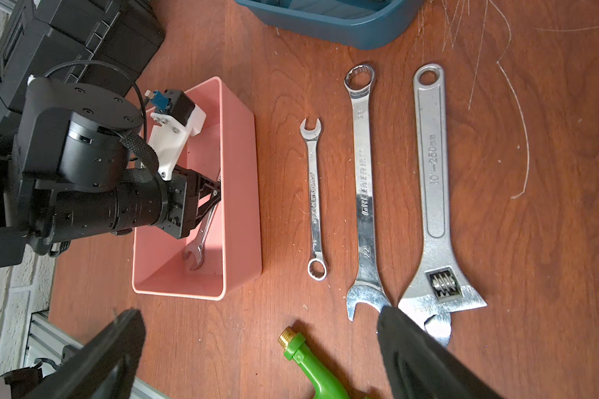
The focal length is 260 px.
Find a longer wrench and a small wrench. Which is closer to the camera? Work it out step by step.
Longer wrench: pixel (367, 289), depth ≈ 25.4 cm
Small wrench: pixel (311, 134), depth ≈ 31.4 cm
Compare the depths: 25.4 < 31.4
Closer to the camera: longer wrench
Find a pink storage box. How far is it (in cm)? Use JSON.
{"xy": [222, 147], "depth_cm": 27.9}
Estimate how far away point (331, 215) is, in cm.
29.0
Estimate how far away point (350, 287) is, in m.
0.268
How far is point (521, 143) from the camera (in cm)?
21.5
